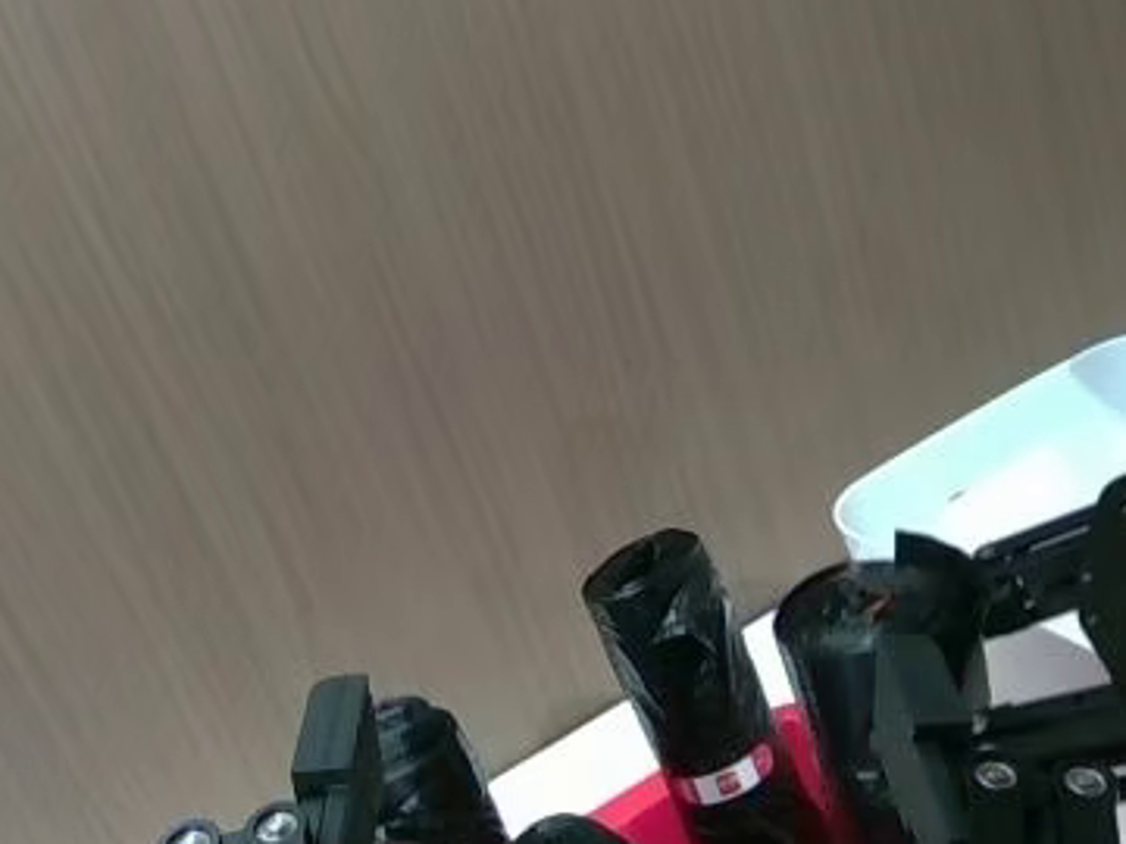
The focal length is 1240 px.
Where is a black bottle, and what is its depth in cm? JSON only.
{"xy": [655, 598], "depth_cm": 38.8}
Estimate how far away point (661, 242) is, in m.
0.60
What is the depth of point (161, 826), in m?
0.52
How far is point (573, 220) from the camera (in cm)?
57.9
